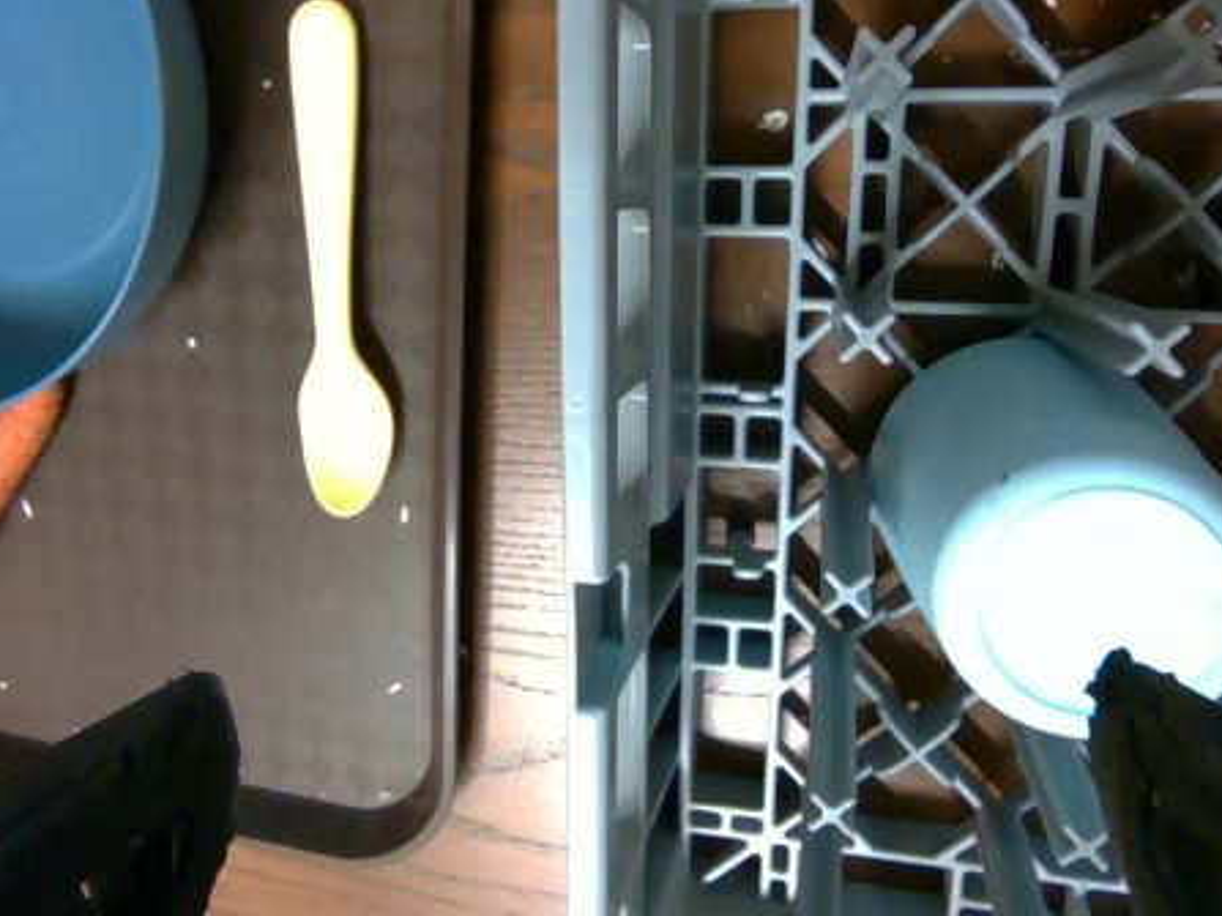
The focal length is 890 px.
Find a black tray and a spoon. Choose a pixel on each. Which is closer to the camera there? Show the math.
Black tray: at (170, 561), depth ≈ 32.7 cm
Spoon: at (345, 411), depth ≈ 29.1 cm
Compare the depths: 29.1 < 32.7
Closer to the camera: spoon
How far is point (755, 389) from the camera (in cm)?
25.5
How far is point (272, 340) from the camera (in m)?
0.298
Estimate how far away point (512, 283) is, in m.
0.278
